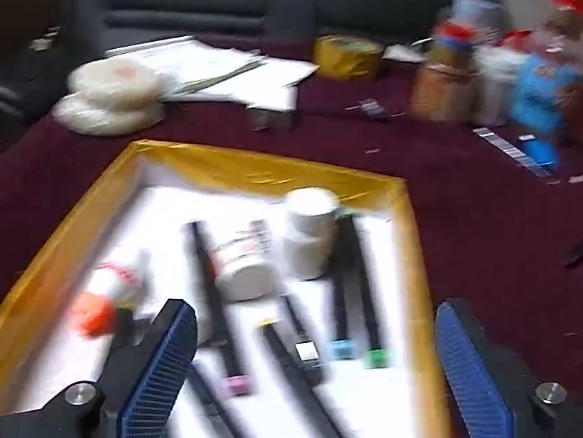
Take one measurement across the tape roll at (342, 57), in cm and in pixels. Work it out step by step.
Real size: about 10.8 cm
Edges: (314, 53), (379, 63)
Apparent size = sqrt((379 - 314)^2 + (63 - 53)^2) = 66 px
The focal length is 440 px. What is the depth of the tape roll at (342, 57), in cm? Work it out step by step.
Depth = focal length * real size / apparent size = 440 * 10.8 / 66 = 72.0 cm
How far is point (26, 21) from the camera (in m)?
1.29
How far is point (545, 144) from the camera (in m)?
0.55
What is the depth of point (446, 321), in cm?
10.8
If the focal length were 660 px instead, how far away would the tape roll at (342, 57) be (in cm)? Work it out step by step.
Depth = focal length * real size / apparent size = 660 * 10.8 / 66 = 108.0 cm
